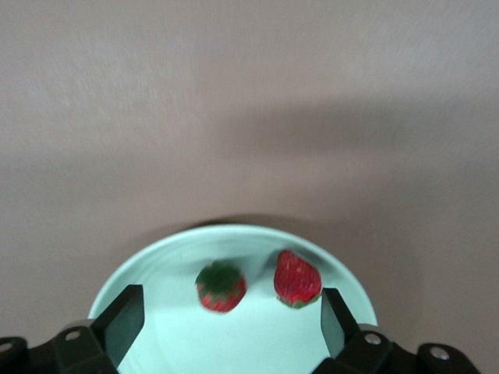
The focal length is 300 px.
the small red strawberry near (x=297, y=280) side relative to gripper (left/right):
Right
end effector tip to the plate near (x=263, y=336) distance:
8 centimeters
